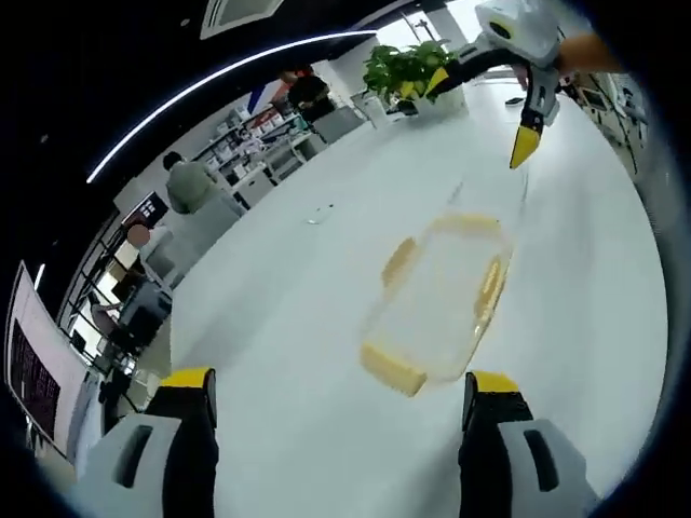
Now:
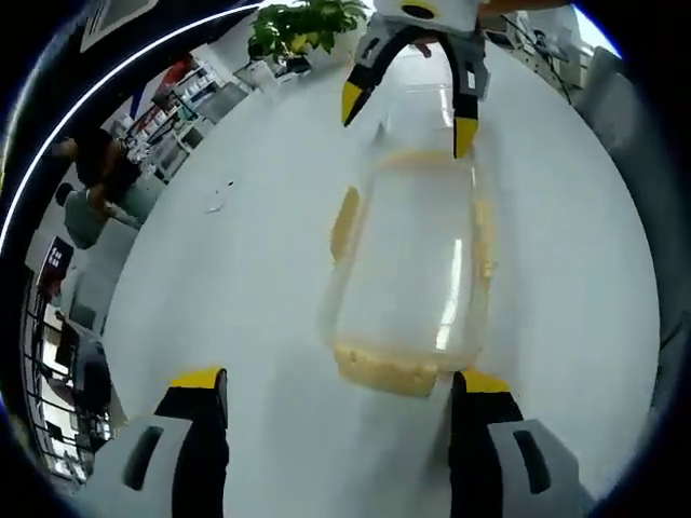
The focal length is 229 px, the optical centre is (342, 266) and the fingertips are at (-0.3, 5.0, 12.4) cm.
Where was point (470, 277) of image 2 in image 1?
[473, 319]
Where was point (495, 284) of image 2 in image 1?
[490, 329]
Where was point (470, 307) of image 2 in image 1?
[467, 341]
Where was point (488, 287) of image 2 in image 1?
[484, 329]
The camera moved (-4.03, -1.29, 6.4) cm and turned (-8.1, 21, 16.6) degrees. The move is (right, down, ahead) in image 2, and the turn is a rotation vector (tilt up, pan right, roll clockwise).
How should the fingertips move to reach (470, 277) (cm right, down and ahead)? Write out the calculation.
Same point in image 1: (473, 319)
Lens distortion: too large to triangulate
Depth ~ 14.3 cm
Right of the camera ~ 9.0 cm
Down from the camera ~ 0.8 cm
From the fingertips = (right, down, depth) - fingertips = (9.0, 0.8, 14.3) - (-0.3, 5.0, 12.4) = (9.3, -4.2, 1.9) cm
Between the fingers? no
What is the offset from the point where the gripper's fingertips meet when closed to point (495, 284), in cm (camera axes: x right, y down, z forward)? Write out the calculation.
Same point in image 1: (490, 329)
Lens distortion: large, but it mostly cancels out here
Corrected for the turn = (490, 329) rotated by (8.1, -21, -16.6) degrees = (395, 262)
Shift in x = 395 - 495 = -100 px
Pixels from centre = 395 - 342 = 53 px
Depth = (focal length * move right - pixels from centre * move ahead) / shift = (229 * (-4.03) - 53 * 6.4) / (-100) = (-922.87 - 339.2) / (-100) = -1262.07 / (-100) = 12.6 cm
Right of the camera ~ 10.1 cm
Down from the camera ~ 1.2 cm
From the fingertips = (right, down, depth) - fingertips = (10.1, 1.2, 12.6) - (-0.3, 5.0, 12.4) = (10.4, -3.8, 0.2) cm
Between the fingers? no
